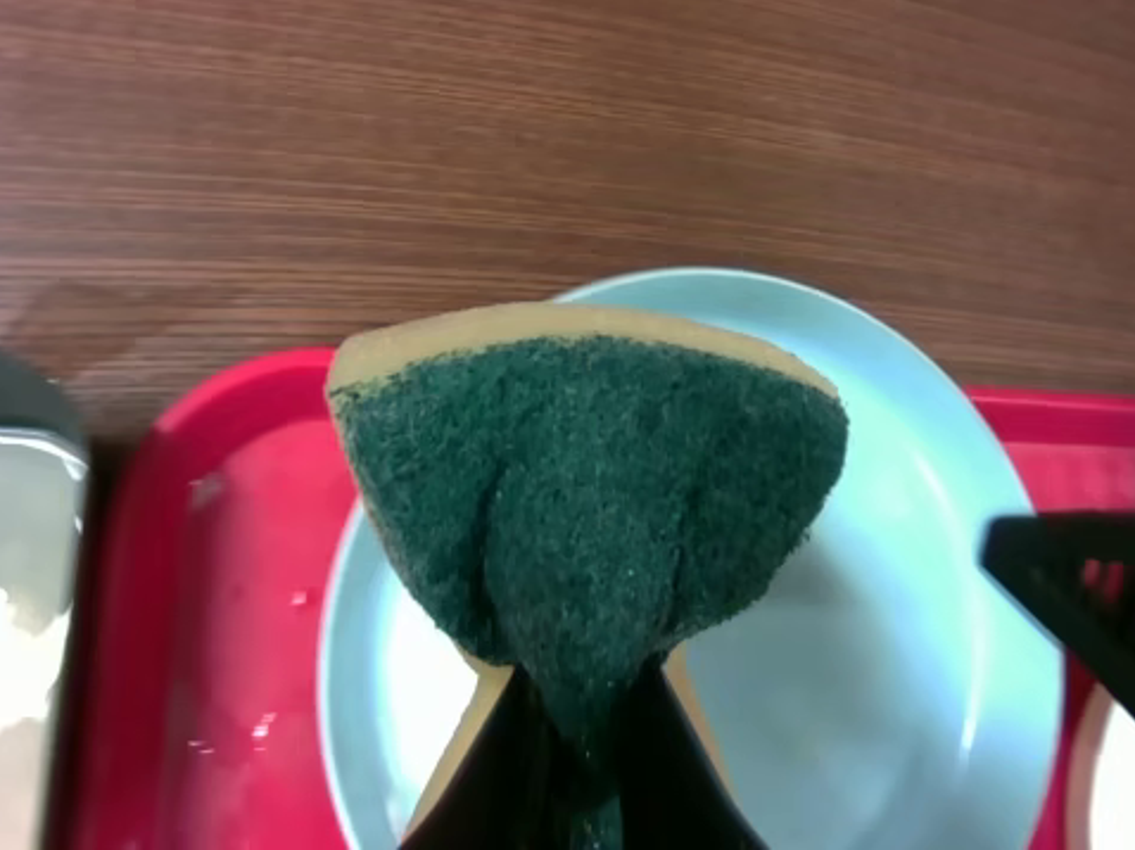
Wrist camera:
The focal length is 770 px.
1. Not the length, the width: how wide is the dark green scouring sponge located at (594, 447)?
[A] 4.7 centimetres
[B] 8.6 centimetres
[A] 4.7 centimetres
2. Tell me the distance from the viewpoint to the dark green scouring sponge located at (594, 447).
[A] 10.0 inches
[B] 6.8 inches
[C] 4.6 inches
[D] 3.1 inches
[D] 3.1 inches
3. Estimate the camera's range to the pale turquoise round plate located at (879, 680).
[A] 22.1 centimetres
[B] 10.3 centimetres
[A] 22.1 centimetres
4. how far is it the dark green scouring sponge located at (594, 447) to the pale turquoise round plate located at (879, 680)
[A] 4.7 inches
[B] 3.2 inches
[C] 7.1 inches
[C] 7.1 inches
